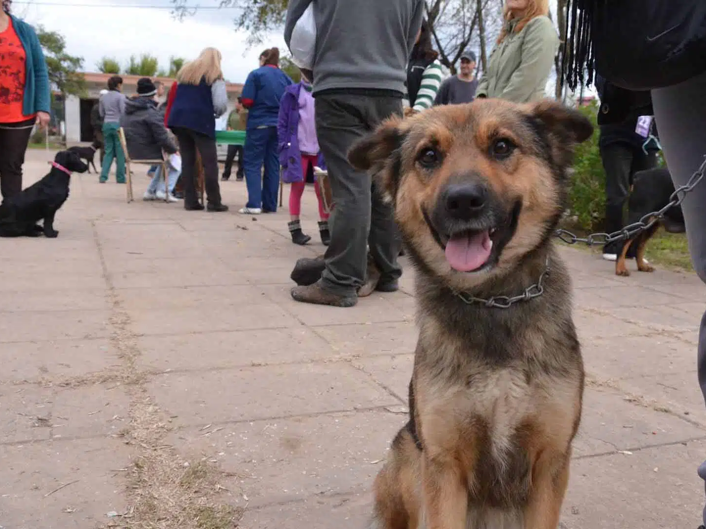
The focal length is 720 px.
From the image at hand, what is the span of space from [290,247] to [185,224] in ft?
7.89

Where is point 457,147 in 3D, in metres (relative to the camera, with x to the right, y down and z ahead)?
(0.38, -0.43, 2.63)

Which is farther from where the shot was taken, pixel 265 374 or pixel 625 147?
pixel 625 147

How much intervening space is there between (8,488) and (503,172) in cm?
210

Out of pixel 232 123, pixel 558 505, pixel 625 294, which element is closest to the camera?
pixel 558 505

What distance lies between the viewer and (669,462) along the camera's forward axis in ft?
9.70

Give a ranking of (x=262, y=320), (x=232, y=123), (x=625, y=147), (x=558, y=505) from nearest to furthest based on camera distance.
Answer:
(x=558, y=505) < (x=262, y=320) < (x=625, y=147) < (x=232, y=123)

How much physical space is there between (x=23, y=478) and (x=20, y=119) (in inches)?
245

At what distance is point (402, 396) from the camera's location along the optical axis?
12.0ft

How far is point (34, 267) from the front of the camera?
673cm

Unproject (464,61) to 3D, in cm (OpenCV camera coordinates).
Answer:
(162, -296, 1049)

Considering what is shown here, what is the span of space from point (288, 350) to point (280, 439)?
1.28m

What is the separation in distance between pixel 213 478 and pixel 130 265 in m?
4.70

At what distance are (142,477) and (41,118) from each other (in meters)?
6.42

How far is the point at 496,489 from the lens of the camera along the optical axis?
2.27 m

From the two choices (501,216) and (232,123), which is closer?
(501,216)

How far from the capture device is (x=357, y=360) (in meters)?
4.20

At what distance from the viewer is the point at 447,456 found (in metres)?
2.16

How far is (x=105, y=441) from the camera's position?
3026 millimetres

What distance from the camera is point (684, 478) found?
281 centimetres

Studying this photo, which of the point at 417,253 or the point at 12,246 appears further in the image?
the point at 12,246

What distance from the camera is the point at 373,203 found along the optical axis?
6.26 meters

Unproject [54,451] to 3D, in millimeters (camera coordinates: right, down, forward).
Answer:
(-1206, 756, 2936)
